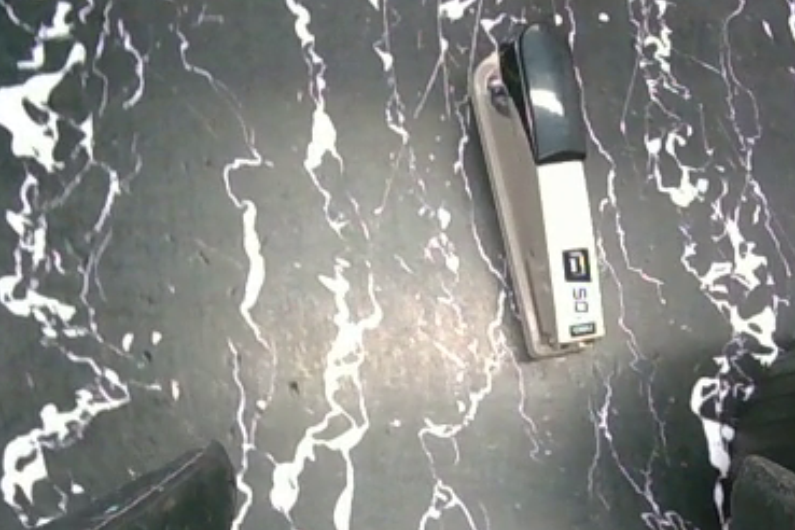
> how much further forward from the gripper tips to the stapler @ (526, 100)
Approx. 9.7 in.
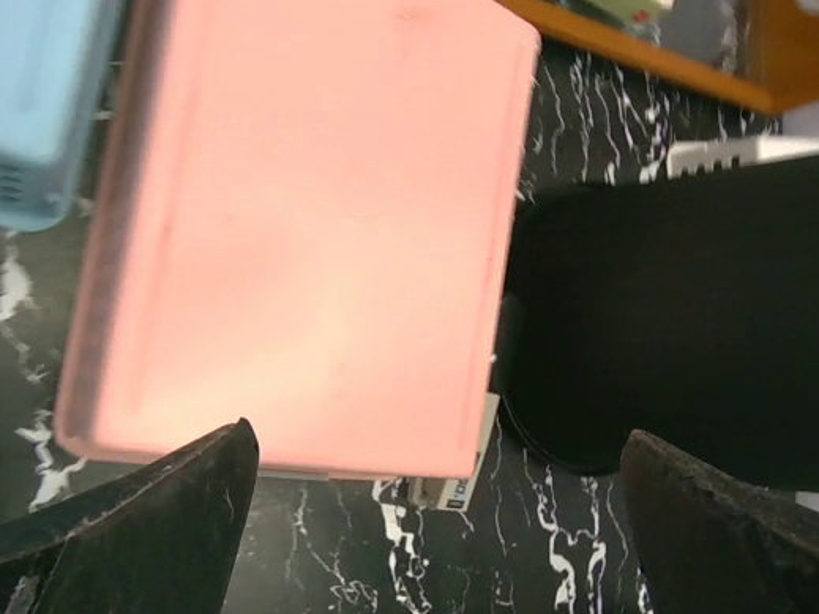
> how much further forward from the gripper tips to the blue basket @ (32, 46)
Approx. 5.9 in.
